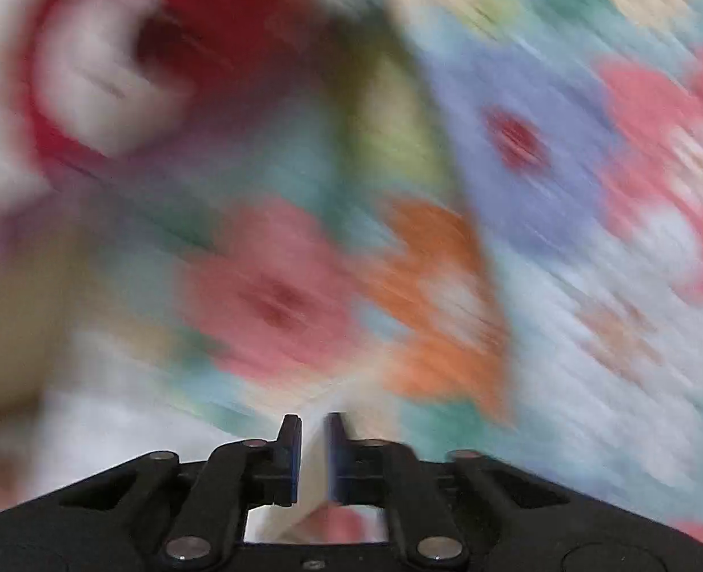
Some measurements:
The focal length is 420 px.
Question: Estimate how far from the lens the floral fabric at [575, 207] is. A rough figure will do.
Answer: 10 inches

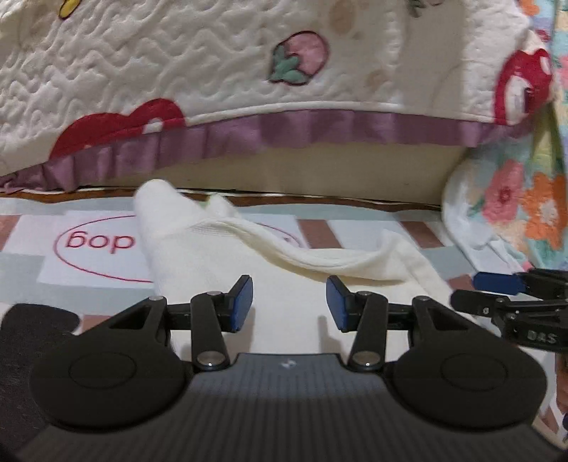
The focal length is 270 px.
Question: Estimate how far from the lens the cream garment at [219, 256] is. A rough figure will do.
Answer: 9 inches

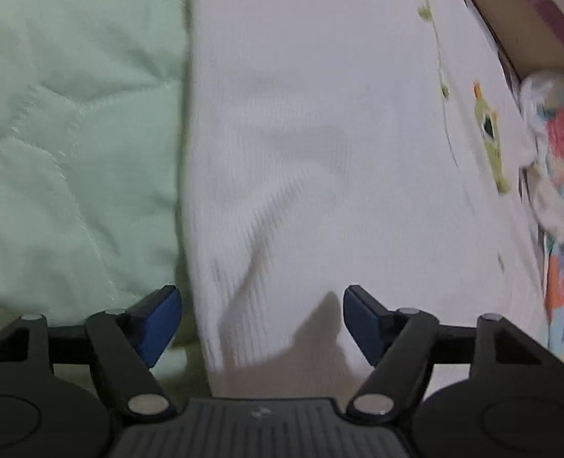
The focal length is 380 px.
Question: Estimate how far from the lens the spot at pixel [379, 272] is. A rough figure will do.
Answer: 9 inches

